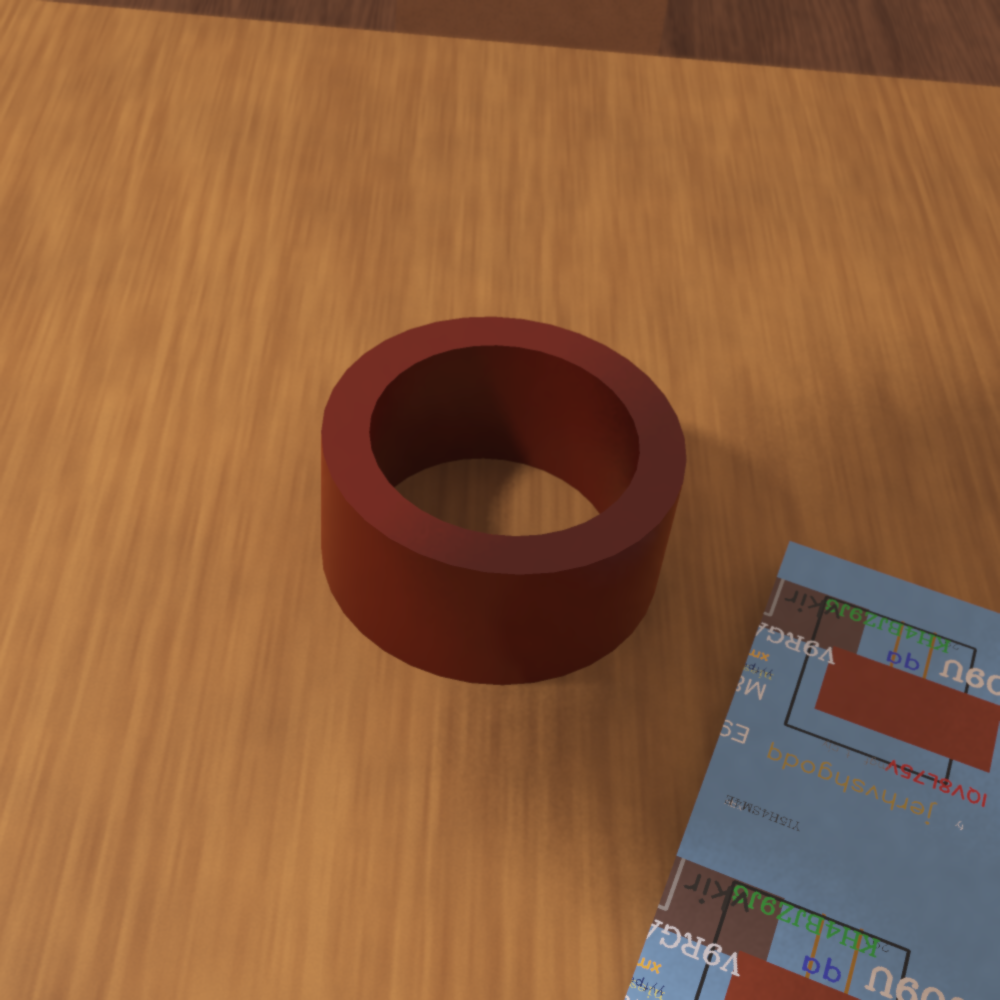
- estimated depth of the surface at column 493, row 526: 45.4 centimeters
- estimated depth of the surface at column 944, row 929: 35.9 centimeters
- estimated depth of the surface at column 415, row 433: 45.3 centimeters
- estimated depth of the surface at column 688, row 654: 42.7 centimeters
